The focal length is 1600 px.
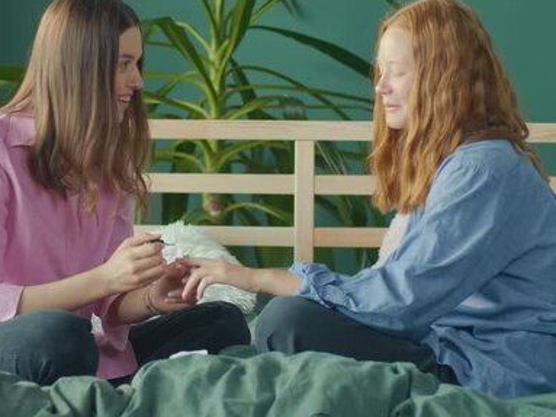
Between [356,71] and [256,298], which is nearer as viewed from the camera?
[256,298]

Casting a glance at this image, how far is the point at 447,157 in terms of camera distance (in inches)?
92.6

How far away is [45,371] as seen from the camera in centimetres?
216

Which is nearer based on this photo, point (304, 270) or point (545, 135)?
point (304, 270)

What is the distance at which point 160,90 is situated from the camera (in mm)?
4036

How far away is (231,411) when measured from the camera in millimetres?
1864

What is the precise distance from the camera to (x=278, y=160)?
407cm

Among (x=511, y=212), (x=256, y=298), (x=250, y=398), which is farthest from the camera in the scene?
(x=256, y=298)

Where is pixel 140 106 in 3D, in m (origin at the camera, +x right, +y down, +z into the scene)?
(-0.22, -0.16, 2.56)

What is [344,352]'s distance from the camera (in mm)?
2287

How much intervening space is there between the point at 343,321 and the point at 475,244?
217 mm

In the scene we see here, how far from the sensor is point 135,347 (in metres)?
2.56

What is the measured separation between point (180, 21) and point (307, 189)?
0.94m

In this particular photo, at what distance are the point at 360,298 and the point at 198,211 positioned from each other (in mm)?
1720

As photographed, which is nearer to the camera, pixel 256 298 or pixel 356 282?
pixel 356 282

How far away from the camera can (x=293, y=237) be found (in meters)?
3.79

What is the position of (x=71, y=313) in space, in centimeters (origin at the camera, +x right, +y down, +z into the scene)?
(-28, 14, 220)

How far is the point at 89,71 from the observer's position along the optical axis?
95.3 inches

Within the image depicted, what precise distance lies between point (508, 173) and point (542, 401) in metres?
0.36

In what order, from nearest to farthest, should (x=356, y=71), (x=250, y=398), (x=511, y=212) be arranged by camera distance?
(x=250, y=398) < (x=511, y=212) < (x=356, y=71)

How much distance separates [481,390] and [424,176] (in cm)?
33

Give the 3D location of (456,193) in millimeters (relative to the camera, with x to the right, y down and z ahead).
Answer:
(254, -21, 2282)

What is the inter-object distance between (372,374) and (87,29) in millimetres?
793
